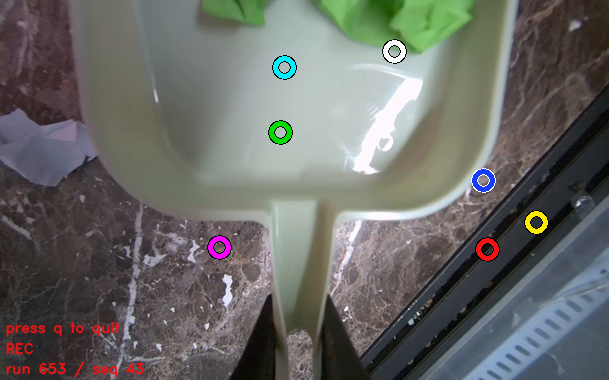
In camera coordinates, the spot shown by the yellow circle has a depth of 16.5 cm.
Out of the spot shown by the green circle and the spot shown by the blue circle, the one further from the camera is the spot shown by the blue circle.
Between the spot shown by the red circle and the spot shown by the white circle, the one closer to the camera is the spot shown by the white circle.
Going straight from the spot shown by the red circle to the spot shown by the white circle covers 17.9 cm.
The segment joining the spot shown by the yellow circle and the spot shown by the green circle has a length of 21.3 cm.
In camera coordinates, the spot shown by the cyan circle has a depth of 8.0 cm.
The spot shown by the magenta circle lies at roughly 17.8 cm from the camera.
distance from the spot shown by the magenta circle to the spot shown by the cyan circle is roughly 14.6 cm
